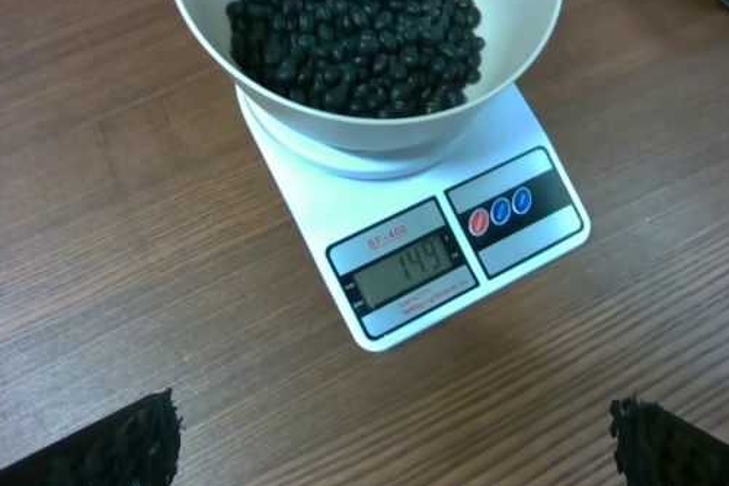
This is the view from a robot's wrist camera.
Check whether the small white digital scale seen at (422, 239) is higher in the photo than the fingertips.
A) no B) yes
B)
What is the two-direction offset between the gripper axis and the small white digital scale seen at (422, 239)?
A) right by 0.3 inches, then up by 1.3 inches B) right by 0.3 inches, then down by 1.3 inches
B)
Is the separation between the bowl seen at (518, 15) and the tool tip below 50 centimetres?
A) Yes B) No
A)
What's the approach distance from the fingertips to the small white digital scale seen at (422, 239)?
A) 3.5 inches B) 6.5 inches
B)
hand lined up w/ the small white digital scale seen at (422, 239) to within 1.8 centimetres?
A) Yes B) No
B)
